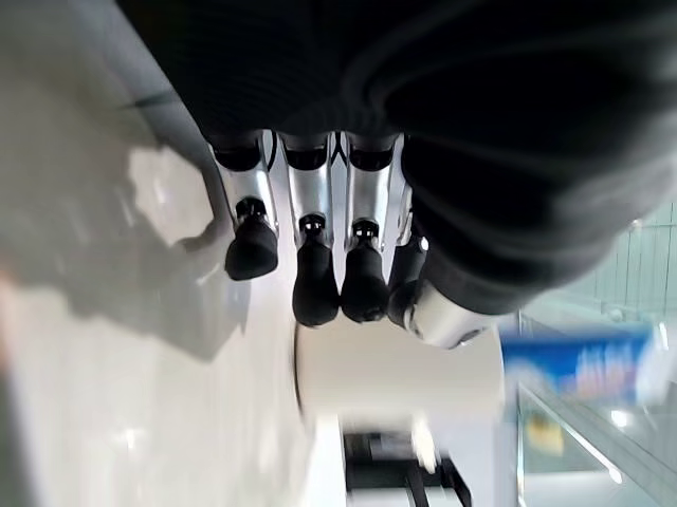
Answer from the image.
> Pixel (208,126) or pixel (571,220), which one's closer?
pixel (571,220)
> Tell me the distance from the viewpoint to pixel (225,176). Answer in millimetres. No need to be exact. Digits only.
114
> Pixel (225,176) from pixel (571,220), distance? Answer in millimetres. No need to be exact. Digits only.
102
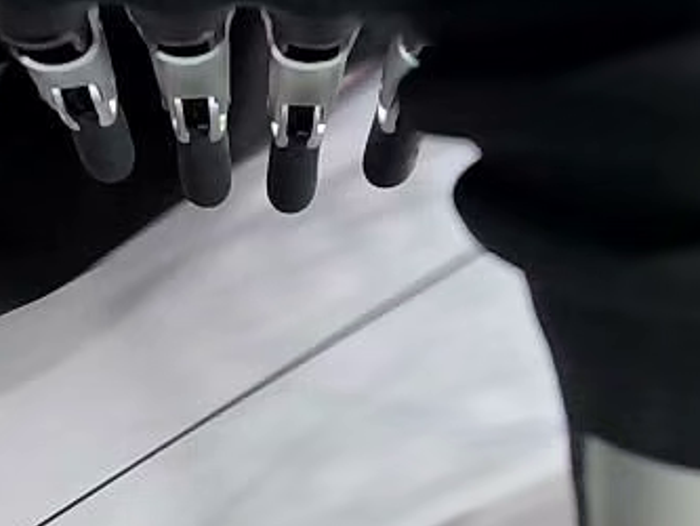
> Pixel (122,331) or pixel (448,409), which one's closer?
pixel (448,409)
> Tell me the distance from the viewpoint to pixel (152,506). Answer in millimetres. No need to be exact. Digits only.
672
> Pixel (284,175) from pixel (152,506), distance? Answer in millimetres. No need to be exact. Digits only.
610
